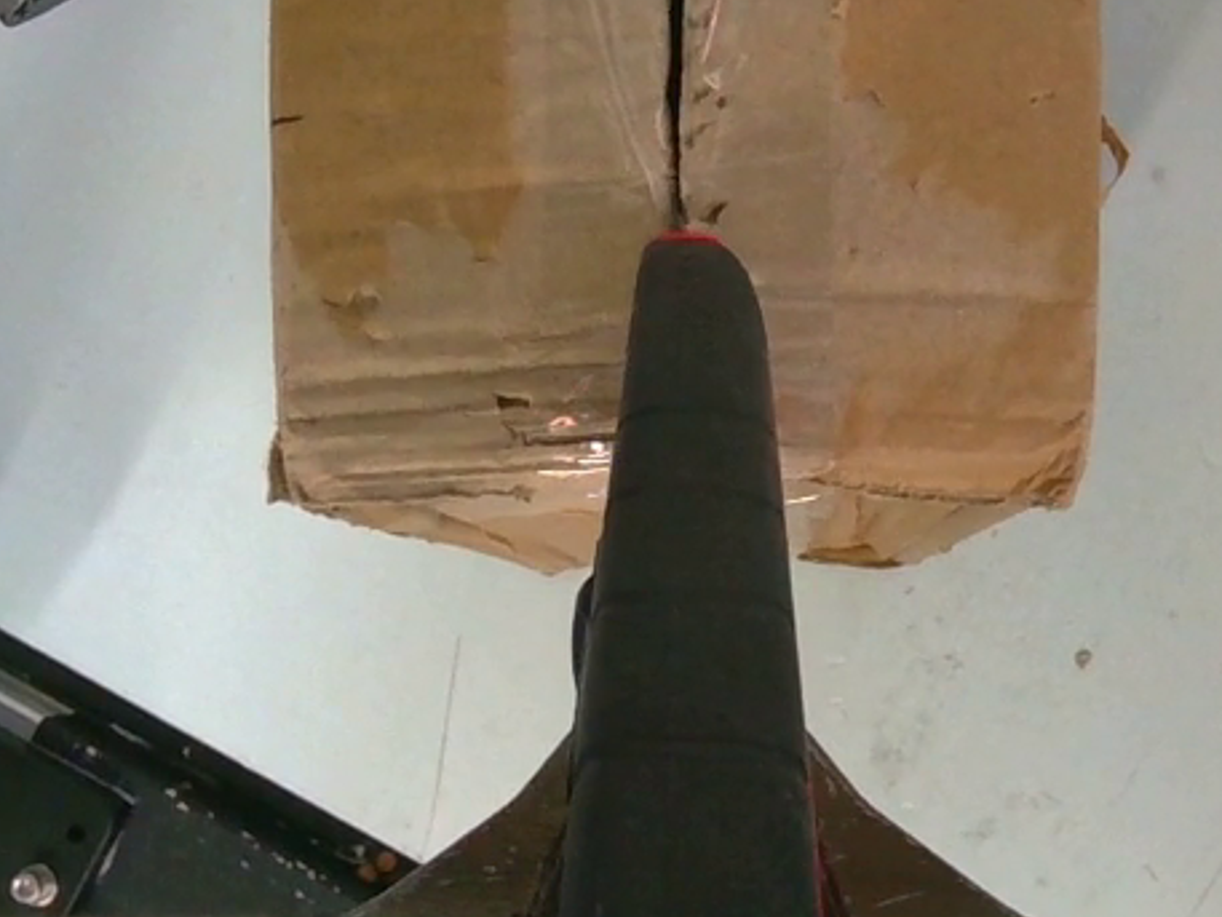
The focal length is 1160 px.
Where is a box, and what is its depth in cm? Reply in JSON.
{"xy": [886, 124], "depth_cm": 17.9}
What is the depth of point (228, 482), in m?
0.392
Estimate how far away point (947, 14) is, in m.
0.179
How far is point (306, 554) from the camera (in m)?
0.391
